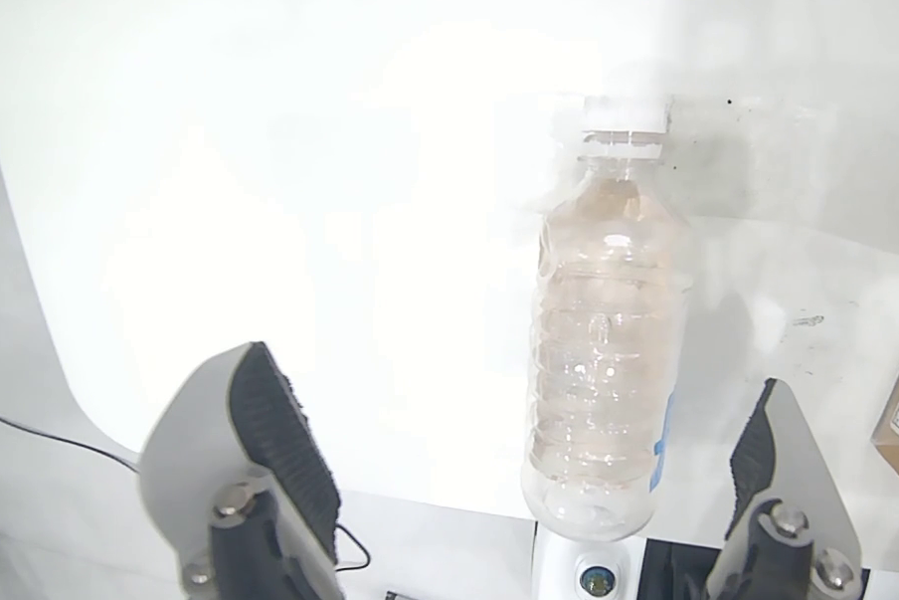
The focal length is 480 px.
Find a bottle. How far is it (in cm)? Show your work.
Pixel: (615, 280)
Edge pixels: (588, 540), (631, 102)
Span in the image = √((631 − 588)² + (540 − 102)²) = 440 px
True span ≈ 17.3 cm
Distance = focal length × true span / span in the image = 480 × 17.3 / 440 = 18.9 cm
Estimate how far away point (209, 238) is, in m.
0.242
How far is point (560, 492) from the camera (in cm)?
20.5
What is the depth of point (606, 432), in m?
0.192
